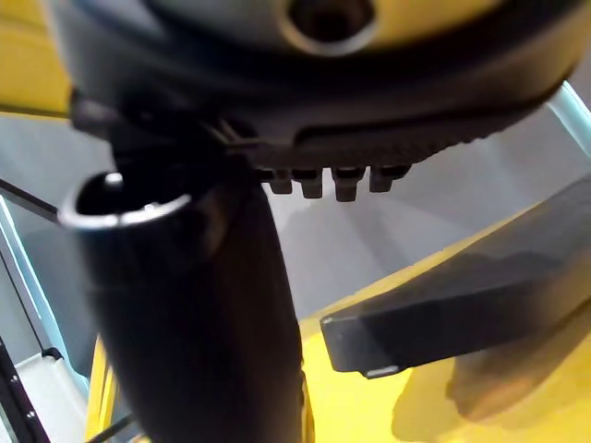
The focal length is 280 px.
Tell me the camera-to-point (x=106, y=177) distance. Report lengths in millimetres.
around 59 mm
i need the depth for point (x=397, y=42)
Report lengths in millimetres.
around 46 mm
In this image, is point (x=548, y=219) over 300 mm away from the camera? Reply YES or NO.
NO
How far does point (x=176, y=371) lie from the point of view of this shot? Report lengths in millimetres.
around 61 mm
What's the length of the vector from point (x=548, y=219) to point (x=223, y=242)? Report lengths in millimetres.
around 196 mm
